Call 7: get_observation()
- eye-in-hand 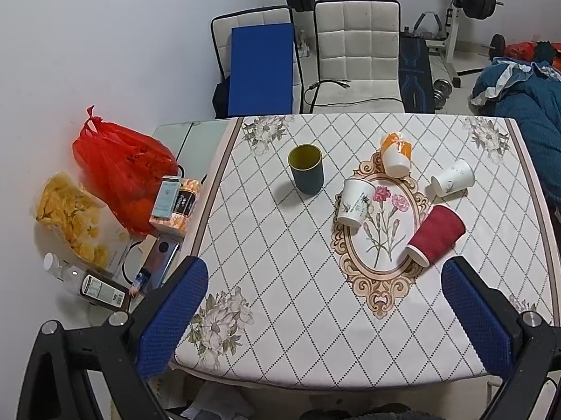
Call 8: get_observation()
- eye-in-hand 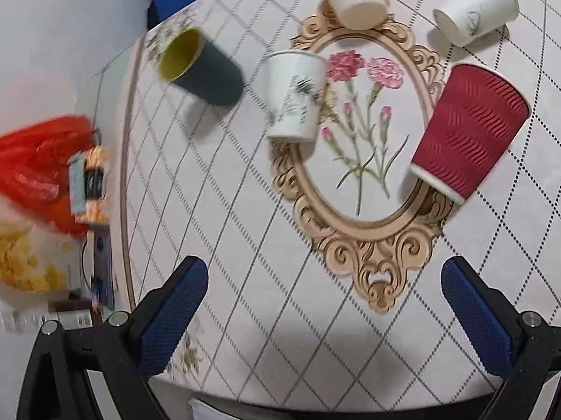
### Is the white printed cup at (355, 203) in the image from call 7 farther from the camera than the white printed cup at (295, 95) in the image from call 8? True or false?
true

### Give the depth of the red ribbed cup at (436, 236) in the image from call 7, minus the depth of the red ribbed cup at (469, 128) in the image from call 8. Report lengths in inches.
11.8 in

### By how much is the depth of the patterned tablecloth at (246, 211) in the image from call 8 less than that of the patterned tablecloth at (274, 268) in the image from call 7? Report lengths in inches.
9.2 in

